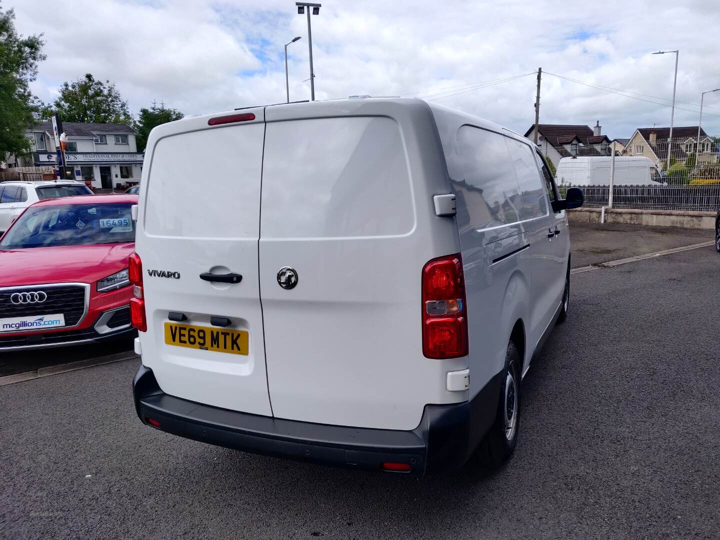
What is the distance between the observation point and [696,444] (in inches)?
136

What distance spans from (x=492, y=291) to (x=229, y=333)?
1286 mm

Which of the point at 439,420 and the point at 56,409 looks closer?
the point at 439,420

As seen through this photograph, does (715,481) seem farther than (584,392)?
No

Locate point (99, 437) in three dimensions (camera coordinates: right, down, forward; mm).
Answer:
(-1732, 1117, 3807)

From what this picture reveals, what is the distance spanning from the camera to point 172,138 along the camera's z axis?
9.77ft

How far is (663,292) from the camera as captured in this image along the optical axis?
795 centimetres

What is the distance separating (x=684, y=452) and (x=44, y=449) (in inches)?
155

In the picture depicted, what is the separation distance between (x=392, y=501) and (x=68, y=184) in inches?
557

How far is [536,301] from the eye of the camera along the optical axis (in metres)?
3.96

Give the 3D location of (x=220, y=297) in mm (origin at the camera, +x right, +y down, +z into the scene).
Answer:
(-663, 130, 2725)

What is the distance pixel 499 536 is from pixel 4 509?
252 centimetres

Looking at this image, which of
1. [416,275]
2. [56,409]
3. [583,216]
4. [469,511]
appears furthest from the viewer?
[583,216]

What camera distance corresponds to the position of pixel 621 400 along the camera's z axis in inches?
166

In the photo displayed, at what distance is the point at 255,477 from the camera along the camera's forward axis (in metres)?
3.26

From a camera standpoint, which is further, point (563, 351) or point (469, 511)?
point (563, 351)

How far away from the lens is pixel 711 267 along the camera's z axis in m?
9.88

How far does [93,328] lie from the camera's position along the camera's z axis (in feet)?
17.3

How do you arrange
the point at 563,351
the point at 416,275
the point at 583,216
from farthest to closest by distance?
the point at 583,216 > the point at 563,351 > the point at 416,275

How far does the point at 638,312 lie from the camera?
685 centimetres

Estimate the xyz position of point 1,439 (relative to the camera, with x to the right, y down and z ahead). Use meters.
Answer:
(-2.41, 1.14, 3.85)

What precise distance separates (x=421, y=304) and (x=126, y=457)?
2287 millimetres

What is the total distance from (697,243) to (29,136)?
7693 cm
